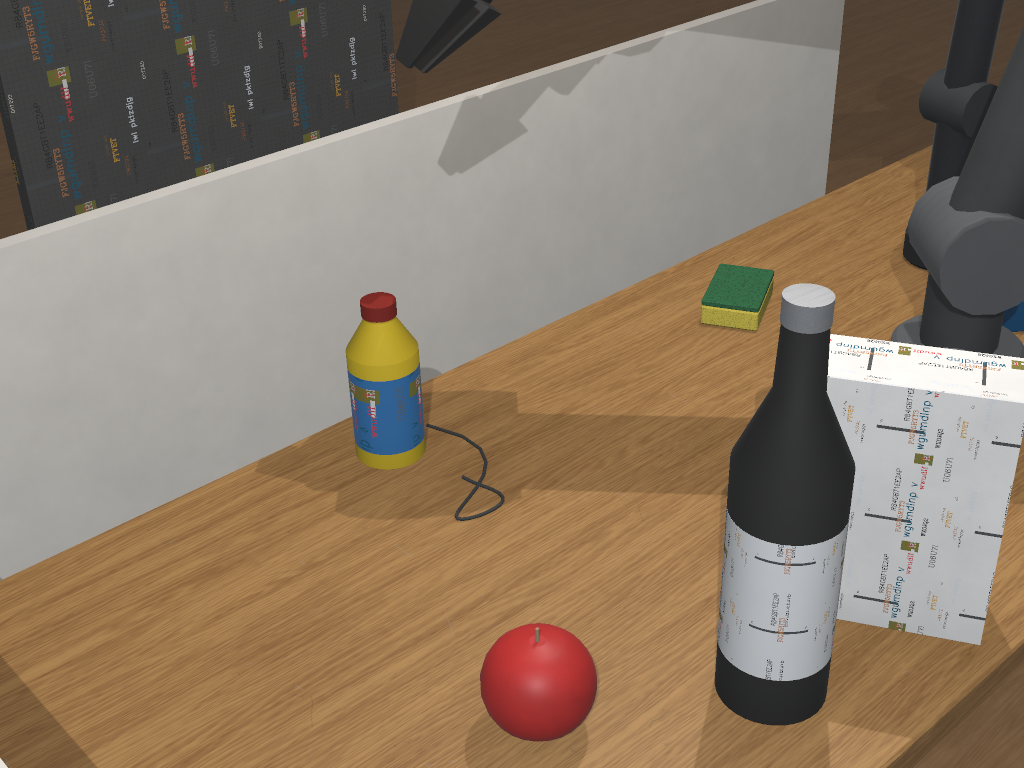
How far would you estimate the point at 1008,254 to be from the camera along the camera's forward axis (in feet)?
3.782

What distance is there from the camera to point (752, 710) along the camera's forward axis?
2.909 ft

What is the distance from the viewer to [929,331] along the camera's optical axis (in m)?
1.234

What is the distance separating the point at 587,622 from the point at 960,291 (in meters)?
0.464

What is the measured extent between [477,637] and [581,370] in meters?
0.390

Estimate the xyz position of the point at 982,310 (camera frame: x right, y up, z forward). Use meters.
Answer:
(0.415, 0.065, 1.181)

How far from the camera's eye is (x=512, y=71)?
4510mm

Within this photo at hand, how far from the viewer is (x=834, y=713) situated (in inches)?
35.27

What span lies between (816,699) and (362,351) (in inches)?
18.06

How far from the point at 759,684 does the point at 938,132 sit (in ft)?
2.479

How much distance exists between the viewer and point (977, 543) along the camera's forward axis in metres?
0.907

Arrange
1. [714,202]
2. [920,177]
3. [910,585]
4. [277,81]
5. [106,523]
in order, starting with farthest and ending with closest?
1. [277,81]
2. [714,202]
3. [920,177]
4. [106,523]
5. [910,585]

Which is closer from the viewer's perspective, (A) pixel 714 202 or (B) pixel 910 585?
(B) pixel 910 585

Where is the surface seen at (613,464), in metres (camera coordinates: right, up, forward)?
(0.088, -0.069, 1.155)

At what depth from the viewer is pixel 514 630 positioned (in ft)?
2.879

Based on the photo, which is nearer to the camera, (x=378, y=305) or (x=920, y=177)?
(x=378, y=305)

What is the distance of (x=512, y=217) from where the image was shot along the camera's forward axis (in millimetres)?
1689

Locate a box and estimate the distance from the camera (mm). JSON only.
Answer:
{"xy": [925, 480], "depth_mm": 895}
